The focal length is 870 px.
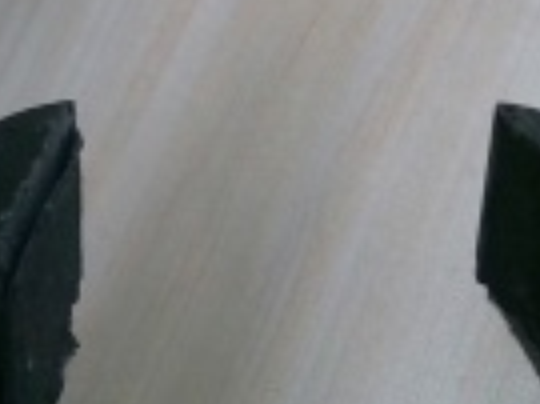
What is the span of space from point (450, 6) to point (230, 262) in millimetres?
75

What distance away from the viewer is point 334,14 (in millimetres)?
190

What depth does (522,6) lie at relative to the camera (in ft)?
0.641

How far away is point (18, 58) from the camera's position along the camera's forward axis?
0.592ft

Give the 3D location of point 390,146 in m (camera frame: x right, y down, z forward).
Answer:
(0.025, -0.012, 0.187)

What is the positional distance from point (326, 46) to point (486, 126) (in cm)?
3.8

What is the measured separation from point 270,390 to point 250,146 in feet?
0.162

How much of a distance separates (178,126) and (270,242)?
3.1 centimetres

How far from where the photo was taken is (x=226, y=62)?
0.186m

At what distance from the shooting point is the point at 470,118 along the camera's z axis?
190mm

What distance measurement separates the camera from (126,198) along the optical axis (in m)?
0.178

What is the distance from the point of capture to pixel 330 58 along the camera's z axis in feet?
0.618

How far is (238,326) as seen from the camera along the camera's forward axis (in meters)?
0.177

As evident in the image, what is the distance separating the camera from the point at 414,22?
0.192 m

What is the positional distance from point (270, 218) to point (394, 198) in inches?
1.05

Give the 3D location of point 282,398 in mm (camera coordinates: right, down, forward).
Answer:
(2, 38, 176)

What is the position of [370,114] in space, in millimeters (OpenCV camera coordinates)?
(21, -19, 187)
